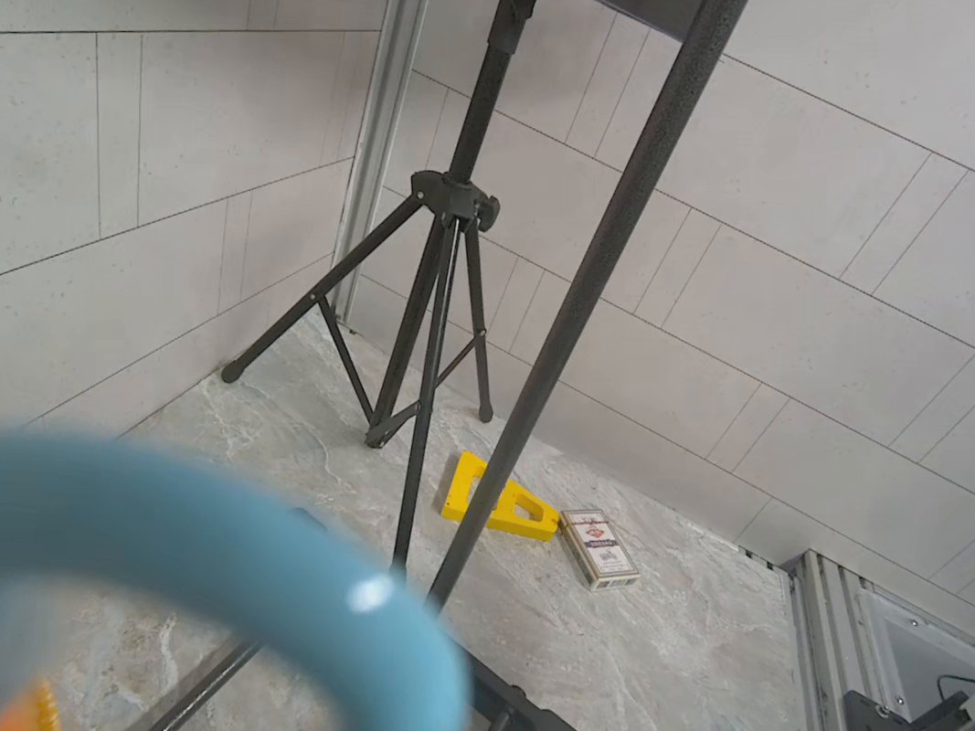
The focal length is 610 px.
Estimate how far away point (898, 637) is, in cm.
76.5
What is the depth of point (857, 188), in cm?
62.3
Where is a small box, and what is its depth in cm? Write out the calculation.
Location: (588, 531)
Edges: (579, 510), (617, 586)
Size in pixels = √((617 - 579)² + (586 - 510)²) = 85 px
True size ≈ 9.0 cm
Depth = focal length · true size / size in pixels = 610 · 9.0 / 85 = 64.6 cm
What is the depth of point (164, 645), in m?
0.454
